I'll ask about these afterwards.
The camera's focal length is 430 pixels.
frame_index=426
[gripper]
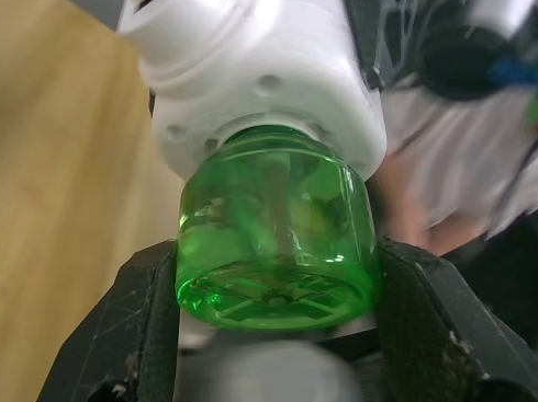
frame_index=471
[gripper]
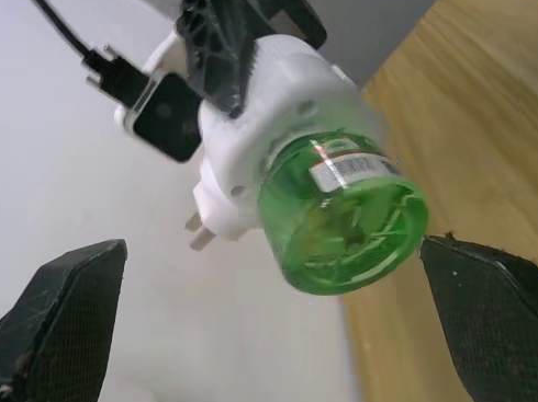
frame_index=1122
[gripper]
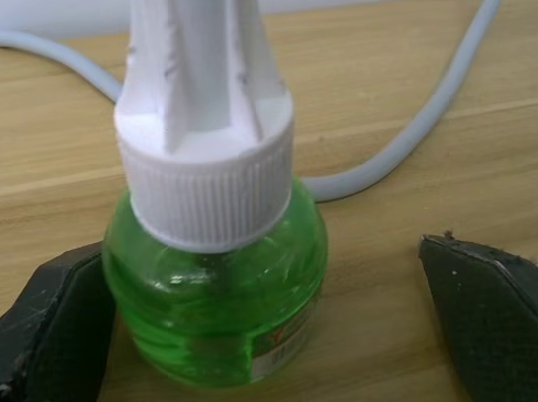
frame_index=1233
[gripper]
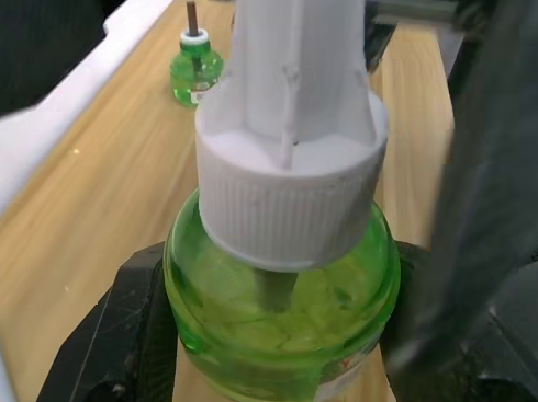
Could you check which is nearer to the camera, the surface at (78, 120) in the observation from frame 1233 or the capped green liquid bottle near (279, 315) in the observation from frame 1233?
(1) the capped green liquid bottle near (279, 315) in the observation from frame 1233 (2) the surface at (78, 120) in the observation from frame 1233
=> (1) the capped green liquid bottle near (279, 315) in the observation from frame 1233
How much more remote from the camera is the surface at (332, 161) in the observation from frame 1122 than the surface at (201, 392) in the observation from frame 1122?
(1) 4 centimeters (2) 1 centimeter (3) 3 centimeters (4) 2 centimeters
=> (1) 4 centimeters
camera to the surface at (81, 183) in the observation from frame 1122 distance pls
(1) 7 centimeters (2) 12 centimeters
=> (2) 12 centimeters
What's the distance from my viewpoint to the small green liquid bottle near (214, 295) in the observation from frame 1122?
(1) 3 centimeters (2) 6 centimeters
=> (2) 6 centimeters
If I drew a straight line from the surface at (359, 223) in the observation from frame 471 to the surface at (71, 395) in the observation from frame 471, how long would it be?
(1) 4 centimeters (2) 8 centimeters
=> (2) 8 centimeters
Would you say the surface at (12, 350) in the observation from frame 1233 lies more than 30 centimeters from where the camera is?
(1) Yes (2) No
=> (2) No
